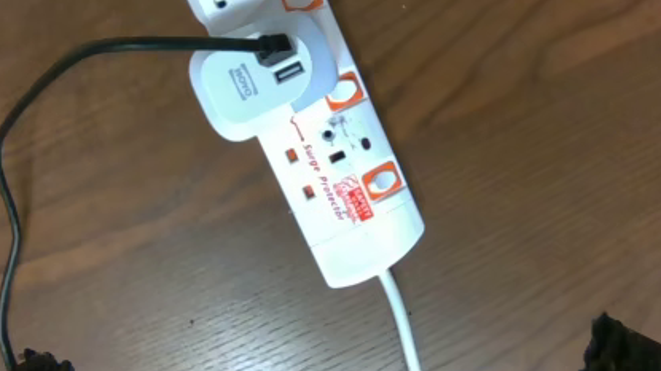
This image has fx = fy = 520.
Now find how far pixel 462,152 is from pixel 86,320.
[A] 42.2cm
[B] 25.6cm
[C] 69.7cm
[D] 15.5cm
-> B
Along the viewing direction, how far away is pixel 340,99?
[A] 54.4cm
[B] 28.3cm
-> B
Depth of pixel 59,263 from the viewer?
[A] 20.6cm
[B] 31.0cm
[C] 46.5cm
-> B
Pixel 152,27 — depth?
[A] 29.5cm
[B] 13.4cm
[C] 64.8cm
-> A
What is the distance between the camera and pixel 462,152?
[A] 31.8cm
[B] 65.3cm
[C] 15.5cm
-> A
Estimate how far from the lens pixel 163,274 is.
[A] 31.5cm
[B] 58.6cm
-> A
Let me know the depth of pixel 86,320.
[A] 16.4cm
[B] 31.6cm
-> B
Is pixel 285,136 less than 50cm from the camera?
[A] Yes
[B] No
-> A
